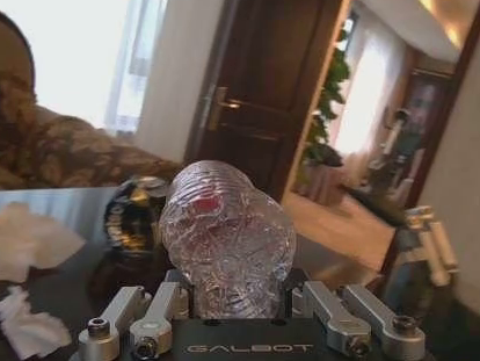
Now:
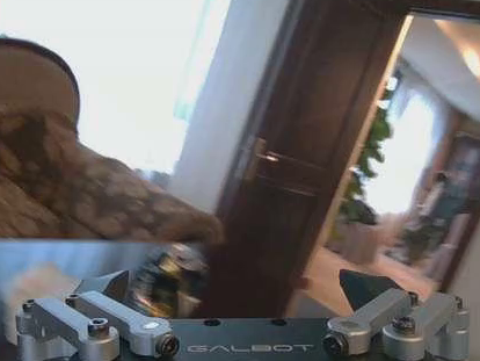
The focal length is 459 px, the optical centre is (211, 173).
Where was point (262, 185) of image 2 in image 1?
[227, 133]
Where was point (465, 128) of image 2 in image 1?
[421, 65]
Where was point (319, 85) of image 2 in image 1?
[275, 29]
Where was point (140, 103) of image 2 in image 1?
[97, 62]
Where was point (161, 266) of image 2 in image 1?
[130, 197]
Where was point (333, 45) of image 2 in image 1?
out of view
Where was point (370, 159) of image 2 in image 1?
[331, 101]
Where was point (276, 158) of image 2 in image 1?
[238, 105]
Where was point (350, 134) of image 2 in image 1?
[310, 76]
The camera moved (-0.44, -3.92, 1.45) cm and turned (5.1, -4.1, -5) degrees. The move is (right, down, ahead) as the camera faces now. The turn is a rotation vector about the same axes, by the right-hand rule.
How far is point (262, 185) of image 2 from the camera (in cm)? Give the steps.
Match in image 1: (227, 133)
Lens distortion: small
Without the rotation = (227, 133) rotated by (-5.1, 4.1, 5) degrees = (262, 177)
Shift in y = 177 - 185 = -8 px, too small to triangulate
Depth by eye ≈ 250.3 cm
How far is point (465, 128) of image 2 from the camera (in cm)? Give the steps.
Match in image 1: (421, 65)
Lens distortion: small
Without the rotation = (421, 65) rotated by (-5.1, 4.1, 5) degrees = (466, 125)
Shift in y = 125 - 128 = -3 px, too small to triangulate
Depth by eye ≈ 469.4 cm
